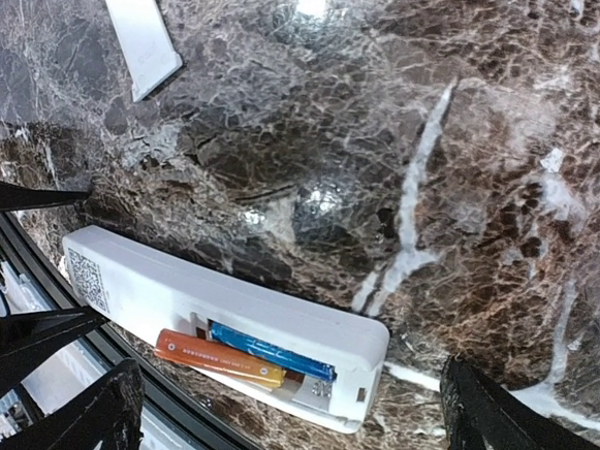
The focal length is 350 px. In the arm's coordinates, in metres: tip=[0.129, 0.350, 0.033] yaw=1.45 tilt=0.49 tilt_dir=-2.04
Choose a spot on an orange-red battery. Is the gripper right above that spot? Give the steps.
Orange-red battery: pixel (178, 347)
Going straight down, the gripper lands at: (299, 372)
Offset right in the image ≈ -0.038 m
Offset up in the image ≈ 0.001 m
Image right, in the arm's axes = (cos(yaw), sin(yaw)) = (cos(1.45), sin(1.45)) = (0.121, 0.993)
Image up, in the arm's axes = (-sin(yaw), cos(yaw)) = (-0.993, 0.121)
Move = offset right · image right + offset up · image up = -0.038 · (0.121, 0.993) + 0.001 · (-0.993, 0.121) = (-0.006, -0.038) m
Target = tip + move = (0.129, 0.350) + (-0.006, -0.038) = (0.123, 0.312) m
Distance to move = √((-0.006)² + (-0.038)²) = 0.038 m
Lined up (within 0.02 m)? 0.038 ≥ 0.02, so no
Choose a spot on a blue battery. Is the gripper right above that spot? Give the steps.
Blue battery: pixel (223, 333)
Going straight down, the gripper lands at: (299, 372)
Offset right in the image ≈ -0.026 m
Offset up in the image ≈ 0.006 m
Image right, in the arm's axes = (cos(yaw), sin(yaw)) = (cos(1.45), sin(1.45)) = (0.121, 0.993)
Image up, in the arm's axes = (-sin(yaw), cos(yaw)) = (-0.993, 0.121)
Move = offset right · image right + offset up · image up = -0.026 · (0.121, 0.993) + 0.006 · (-0.993, 0.121) = (-0.009, -0.025) m
Target = tip + move = (0.129, 0.350) + (-0.009, -0.025) = (0.120, 0.325) m
Distance to move = √((-0.009)² + (-0.025)²) = 0.027 m
Lined up (within 0.02 m)? 0.027 ≥ 0.02, so no
